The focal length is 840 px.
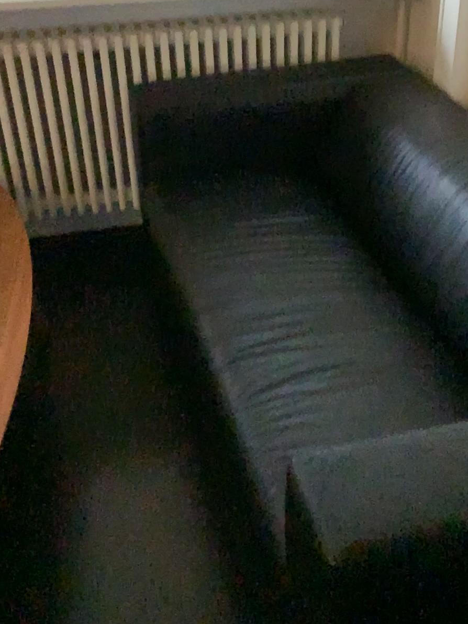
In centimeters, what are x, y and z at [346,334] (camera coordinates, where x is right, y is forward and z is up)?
(24, 175, -5)

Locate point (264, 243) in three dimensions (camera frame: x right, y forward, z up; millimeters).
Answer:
(76, 2058, 169)

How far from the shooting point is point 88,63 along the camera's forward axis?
2578 millimetres

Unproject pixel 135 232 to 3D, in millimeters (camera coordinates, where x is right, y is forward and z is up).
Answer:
(-351, 2970, 285)

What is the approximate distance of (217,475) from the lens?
5.57 ft

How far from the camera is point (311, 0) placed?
8.83 feet

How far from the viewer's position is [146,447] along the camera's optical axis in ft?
6.91

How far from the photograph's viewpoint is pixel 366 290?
6.21 feet

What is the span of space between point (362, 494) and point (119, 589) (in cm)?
85

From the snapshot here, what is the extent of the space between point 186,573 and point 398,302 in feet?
2.43

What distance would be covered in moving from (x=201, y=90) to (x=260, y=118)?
19cm

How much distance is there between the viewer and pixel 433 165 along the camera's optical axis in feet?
6.35

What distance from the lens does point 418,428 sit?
1539 millimetres

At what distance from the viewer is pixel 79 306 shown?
8.56 feet

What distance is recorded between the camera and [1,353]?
5.81 feet

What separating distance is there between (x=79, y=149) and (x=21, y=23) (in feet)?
1.43

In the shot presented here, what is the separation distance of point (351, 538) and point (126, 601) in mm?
834
